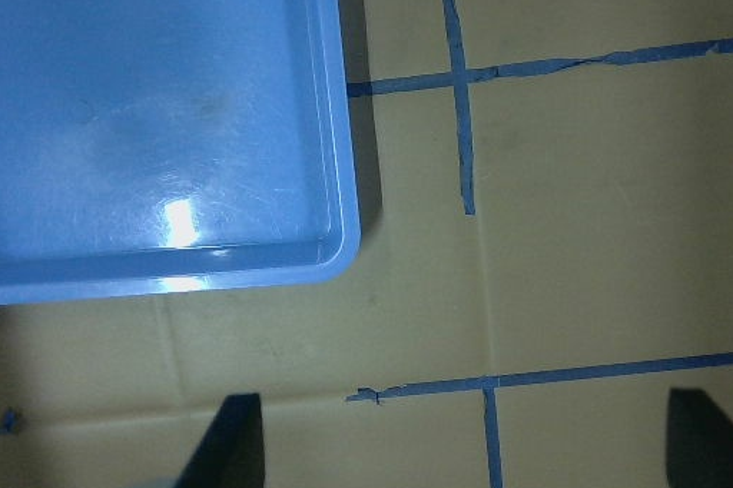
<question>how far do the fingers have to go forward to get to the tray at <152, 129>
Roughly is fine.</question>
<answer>0.33 meters forward.</answer>
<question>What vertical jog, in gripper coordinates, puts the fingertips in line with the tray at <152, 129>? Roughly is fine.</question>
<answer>0.05 meters up.</answer>
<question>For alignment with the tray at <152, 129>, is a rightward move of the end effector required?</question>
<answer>no</answer>
